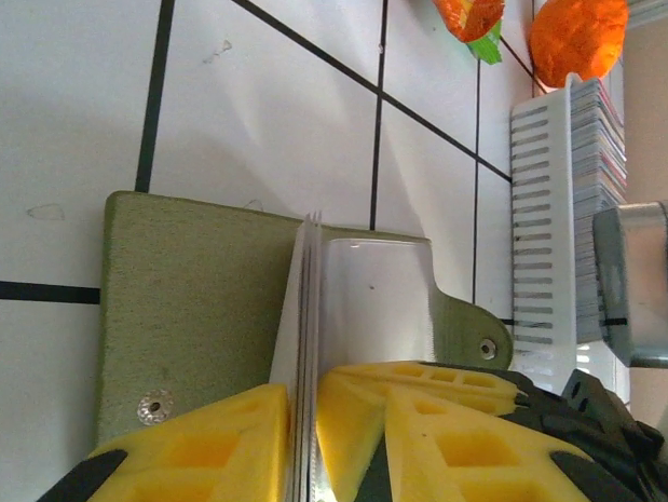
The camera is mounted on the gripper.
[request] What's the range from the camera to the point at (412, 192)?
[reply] 210 mm.
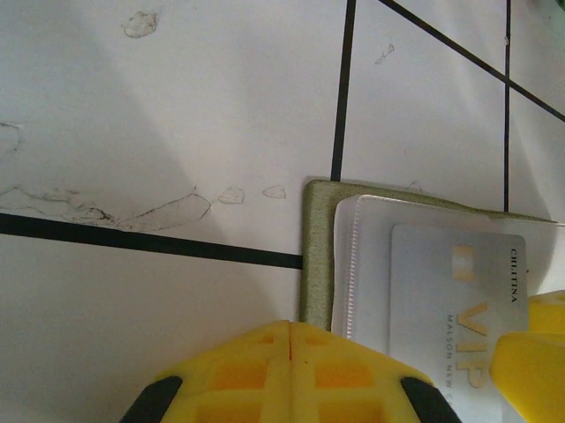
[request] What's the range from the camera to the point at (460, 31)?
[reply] 152 mm.
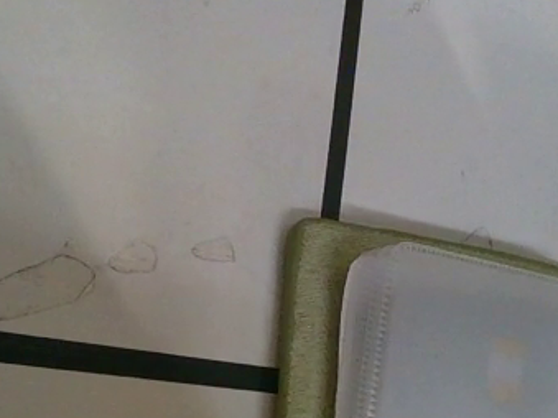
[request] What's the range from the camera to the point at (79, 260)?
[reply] 88 mm.
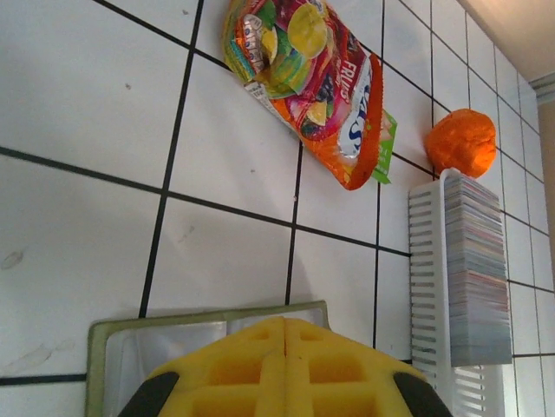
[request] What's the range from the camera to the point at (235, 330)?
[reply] 212 mm.
